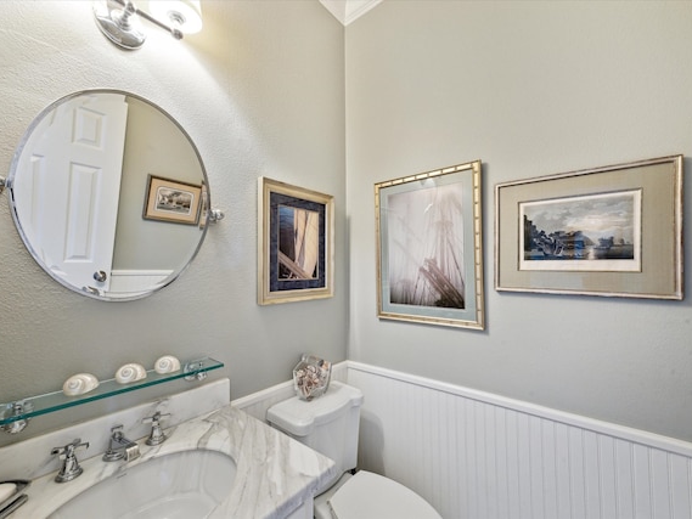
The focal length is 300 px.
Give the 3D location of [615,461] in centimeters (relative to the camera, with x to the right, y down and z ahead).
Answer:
(87, 65, 102)

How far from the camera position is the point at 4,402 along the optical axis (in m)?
0.68

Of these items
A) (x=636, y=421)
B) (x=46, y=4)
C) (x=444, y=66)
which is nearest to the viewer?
(x=46, y=4)

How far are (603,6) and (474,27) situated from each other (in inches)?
16.8

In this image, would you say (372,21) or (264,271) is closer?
(264,271)

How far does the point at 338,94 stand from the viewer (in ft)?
5.47

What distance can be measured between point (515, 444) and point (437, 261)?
0.76m

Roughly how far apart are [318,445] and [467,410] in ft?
2.08

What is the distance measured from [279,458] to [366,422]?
2.99ft

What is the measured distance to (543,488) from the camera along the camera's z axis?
113cm

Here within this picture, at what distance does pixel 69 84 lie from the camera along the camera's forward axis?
778mm

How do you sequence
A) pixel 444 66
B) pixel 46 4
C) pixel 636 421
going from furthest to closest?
pixel 444 66
pixel 636 421
pixel 46 4

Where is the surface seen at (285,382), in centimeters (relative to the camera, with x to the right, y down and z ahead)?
(-27, 54, 133)

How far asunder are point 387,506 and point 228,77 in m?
1.72

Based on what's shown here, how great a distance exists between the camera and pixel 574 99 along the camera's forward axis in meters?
1.09

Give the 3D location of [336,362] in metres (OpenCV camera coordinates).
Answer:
(-0.06, 0.55, 1.61)

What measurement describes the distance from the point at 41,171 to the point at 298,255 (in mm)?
883

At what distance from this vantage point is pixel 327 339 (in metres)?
1.56

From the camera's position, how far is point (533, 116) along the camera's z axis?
116cm

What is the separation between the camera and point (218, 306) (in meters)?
1.10

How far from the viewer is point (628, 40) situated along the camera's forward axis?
101 centimetres

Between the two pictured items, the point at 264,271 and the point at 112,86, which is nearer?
the point at 112,86

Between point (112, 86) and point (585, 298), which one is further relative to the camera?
point (585, 298)
